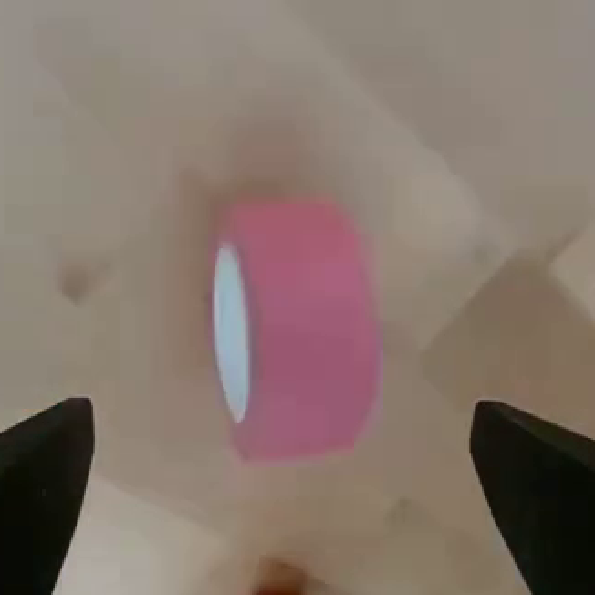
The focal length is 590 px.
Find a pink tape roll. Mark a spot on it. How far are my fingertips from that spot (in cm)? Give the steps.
Where the fingertips would meet: at (291, 429), depth: about 10.9 cm
Pink tape roll: at (296, 331), depth: about 11.4 cm
Ahead = object depth - fingertip depth = 11.4 - 10.9 = 0.5 cm
Right of the fingertips: about 0.1 cm
Down from the fingertips: about -1.8 cm
Total distance = sqrt(ahead^2 + right^2 + down^2) = sqrt(0.5^2 + 0.1^2 + (-1.8)^2) = 1.9 cm
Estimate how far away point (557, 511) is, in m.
0.083
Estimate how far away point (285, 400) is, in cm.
11.9
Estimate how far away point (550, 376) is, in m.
0.216
